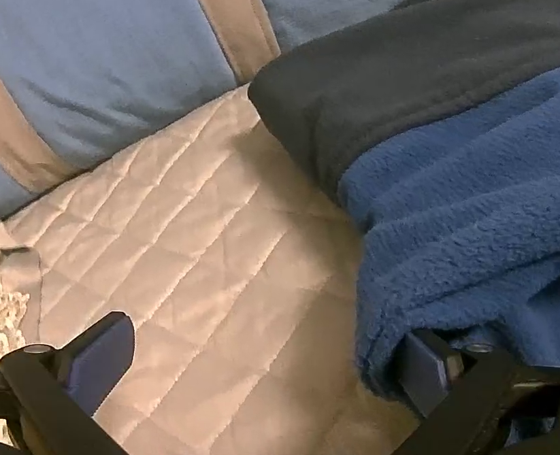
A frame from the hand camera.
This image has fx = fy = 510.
At which pixel can you see the bed, and how far away, in m? Answer: x=196, y=243, 0.27 m
What depth does the camera see the spot at pixel x=284, y=57 at? In m, please. Round it. Answer: 0.29 m
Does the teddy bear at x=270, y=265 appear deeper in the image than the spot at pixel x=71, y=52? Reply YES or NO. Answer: This photo doesn't show any teddy bear.
